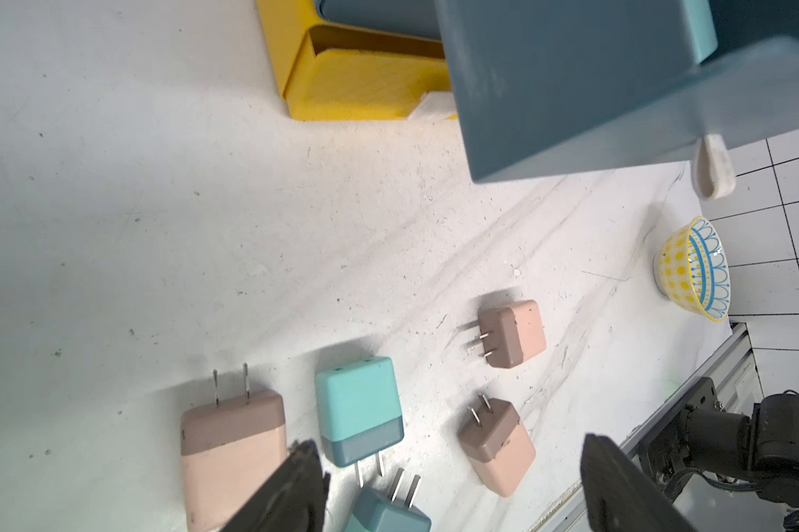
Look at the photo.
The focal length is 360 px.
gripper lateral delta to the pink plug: 98 mm to the left
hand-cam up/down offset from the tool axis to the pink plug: 71 mm down
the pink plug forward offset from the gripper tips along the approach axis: 46 mm
